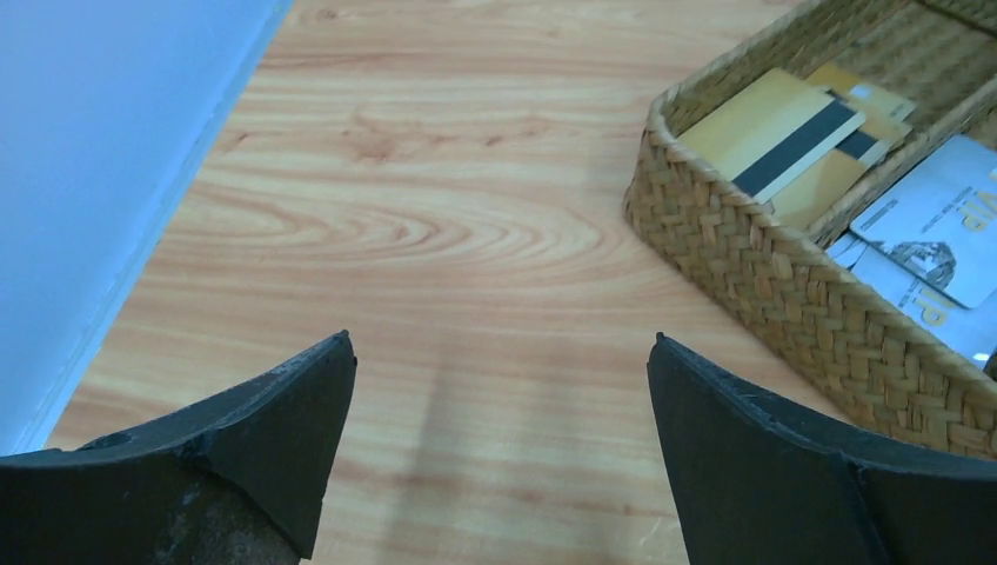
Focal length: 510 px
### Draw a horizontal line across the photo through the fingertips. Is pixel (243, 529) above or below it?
below

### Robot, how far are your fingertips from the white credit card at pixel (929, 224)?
approx. 196mm

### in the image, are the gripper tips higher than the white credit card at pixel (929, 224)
no

